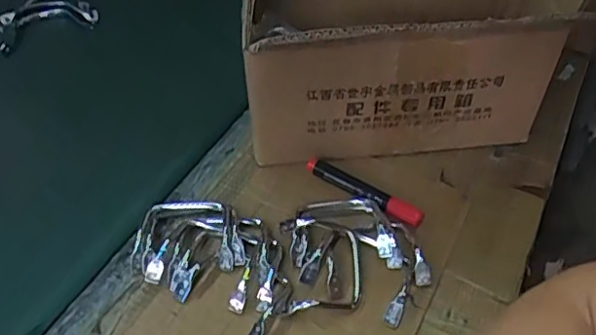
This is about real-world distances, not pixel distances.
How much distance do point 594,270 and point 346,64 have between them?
0.948 feet

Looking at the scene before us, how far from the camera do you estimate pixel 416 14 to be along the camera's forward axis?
747 millimetres

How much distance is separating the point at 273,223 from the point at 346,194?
0.272 ft

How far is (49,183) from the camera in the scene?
663 millimetres

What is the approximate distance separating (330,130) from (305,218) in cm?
10.4

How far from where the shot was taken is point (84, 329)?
50.1 cm

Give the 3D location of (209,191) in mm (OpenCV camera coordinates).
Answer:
(-94, 26, 618)

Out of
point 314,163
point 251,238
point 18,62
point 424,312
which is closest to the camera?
point 424,312

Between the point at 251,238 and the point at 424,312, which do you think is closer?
the point at 424,312

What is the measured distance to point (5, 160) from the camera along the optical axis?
2.133ft

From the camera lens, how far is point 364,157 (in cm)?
63.6

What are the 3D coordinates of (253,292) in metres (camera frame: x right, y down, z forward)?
(-0.040, 0.113, 0.520)

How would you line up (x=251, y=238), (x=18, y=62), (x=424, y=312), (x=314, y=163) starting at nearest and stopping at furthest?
1. (x=424, y=312)
2. (x=251, y=238)
3. (x=314, y=163)
4. (x=18, y=62)

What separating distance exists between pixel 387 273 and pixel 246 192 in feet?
0.566

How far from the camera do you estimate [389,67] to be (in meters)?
0.550

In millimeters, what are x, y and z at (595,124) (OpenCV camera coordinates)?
(483, -70, 935)

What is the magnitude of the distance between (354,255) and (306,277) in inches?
2.11

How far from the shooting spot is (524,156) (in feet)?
2.084

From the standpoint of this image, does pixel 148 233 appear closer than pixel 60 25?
Yes

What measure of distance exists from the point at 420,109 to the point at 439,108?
2.0cm

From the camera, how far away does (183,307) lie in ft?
1.692

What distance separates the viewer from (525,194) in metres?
0.597

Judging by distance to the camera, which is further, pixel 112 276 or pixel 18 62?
pixel 18 62
